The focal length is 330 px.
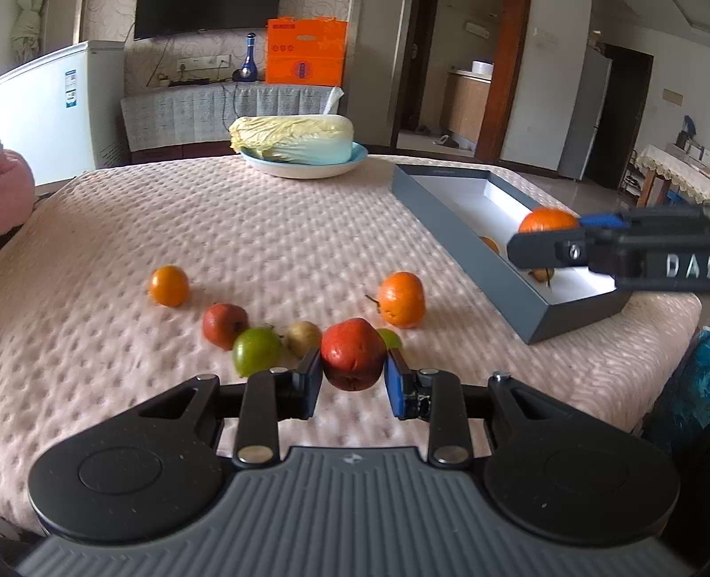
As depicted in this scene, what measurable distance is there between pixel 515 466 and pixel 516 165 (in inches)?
122.17

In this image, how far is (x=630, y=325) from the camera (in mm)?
258

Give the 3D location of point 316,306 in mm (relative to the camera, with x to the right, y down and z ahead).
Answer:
(-28, 22, 249)

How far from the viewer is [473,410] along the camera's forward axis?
0.093 m

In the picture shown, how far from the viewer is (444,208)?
0.330 m

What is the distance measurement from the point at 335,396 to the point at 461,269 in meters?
0.190

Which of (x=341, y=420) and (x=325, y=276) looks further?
(x=325, y=276)

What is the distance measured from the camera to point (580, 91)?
7.341 ft

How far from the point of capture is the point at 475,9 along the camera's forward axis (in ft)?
8.445

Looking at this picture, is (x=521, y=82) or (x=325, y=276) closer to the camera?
(x=325, y=276)

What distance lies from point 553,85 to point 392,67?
1.548 metres

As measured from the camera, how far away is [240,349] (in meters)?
0.180

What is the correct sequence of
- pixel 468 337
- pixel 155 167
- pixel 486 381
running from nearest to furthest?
pixel 486 381 < pixel 468 337 < pixel 155 167

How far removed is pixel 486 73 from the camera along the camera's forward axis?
257.3 cm

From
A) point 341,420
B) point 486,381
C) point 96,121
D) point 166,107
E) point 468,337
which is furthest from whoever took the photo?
point 166,107

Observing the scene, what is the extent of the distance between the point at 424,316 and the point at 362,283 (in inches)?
2.34

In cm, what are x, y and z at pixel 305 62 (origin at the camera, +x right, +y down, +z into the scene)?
(-24.8, -111.5, 143.9)

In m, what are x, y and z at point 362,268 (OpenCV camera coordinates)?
(0.008, -0.009, 0.296)

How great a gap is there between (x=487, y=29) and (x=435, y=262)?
156.53 inches

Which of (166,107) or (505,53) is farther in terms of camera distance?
(505,53)

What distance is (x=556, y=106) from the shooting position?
90.28 inches

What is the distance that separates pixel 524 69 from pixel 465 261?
272.9 cm

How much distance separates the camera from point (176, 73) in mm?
1569
